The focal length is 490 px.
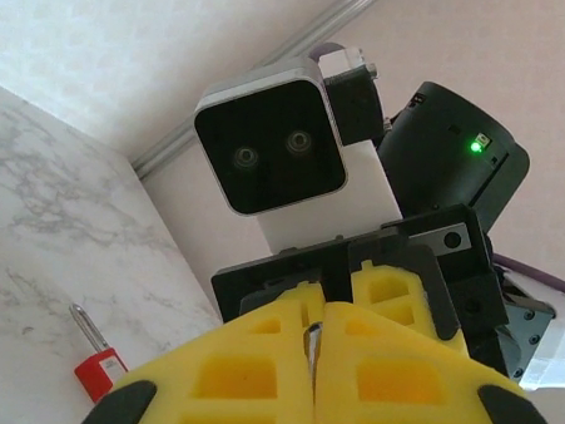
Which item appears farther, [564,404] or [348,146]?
[564,404]

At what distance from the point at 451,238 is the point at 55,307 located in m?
0.418

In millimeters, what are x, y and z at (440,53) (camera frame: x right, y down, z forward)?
(292, -293, 872)

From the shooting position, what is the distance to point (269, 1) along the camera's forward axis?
82.6 centimetres

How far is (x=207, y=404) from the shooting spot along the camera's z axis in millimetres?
63

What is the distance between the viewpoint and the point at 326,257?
6.63 inches

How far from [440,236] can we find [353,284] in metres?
0.046

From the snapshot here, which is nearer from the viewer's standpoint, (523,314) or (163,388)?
(163,388)

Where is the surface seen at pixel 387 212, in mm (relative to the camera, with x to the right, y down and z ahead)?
(40, 0, 183)

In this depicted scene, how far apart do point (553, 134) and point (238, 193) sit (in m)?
0.782

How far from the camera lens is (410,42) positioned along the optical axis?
35.19 inches

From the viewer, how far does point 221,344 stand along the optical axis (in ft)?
0.253

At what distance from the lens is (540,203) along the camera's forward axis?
2.512 feet

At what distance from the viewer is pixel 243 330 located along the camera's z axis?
3.21 inches

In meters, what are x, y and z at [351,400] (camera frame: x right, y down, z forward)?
(0.009, 0.024, 0.063)

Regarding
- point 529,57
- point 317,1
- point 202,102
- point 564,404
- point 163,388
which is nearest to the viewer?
point 163,388

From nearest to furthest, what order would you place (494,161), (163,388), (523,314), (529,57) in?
1. (163,388)
2. (494,161)
3. (523,314)
4. (529,57)

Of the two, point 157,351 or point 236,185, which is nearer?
point 236,185

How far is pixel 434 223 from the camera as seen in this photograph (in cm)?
17.3

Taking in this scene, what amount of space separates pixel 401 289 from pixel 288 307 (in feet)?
0.187

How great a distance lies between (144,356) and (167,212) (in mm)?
440

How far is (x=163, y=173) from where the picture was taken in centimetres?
98.4

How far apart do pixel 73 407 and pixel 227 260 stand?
1.620ft
